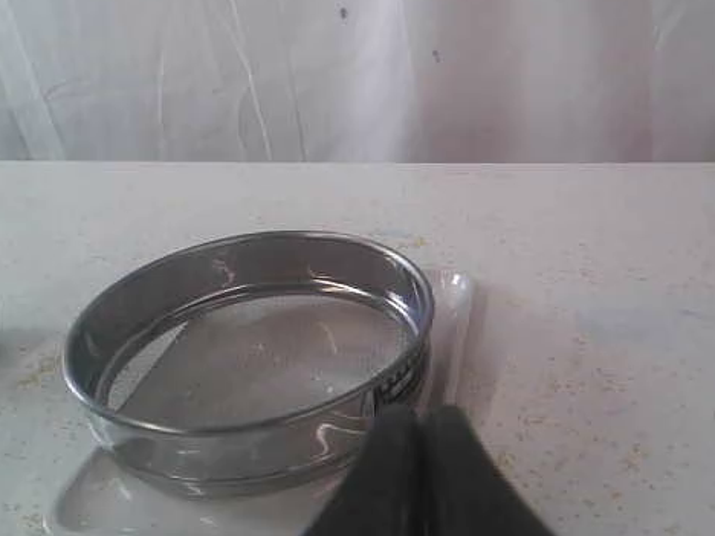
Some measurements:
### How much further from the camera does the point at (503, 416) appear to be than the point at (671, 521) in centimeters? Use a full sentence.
Relative to the point at (671, 521), the point at (503, 416) is further back by 7.9 cm.

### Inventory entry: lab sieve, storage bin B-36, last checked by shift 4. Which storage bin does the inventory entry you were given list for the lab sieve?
Bin B-36

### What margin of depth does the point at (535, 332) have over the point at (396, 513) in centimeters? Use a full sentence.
Along the depth axis, the point at (535, 332) lies beyond the point at (396, 513) by 38.8 cm.

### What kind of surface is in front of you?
A pale, flat tabletop scattered with crumbs

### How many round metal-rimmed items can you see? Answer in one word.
One

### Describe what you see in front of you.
A round, shiny metal sieve with a fine mesh rests on a pale, flat tray or board. Small crumbs are scattered over the light surface around it, and a whitish plastic-like sheet hangs in the background. A blurry dark shape, probably part of your gripper, pokes in at the bottom.

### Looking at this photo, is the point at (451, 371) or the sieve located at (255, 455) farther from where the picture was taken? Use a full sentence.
Comparing the sieve located at (255, 455) and the point at (451, 371), the more distant object is the point at (451, 371).

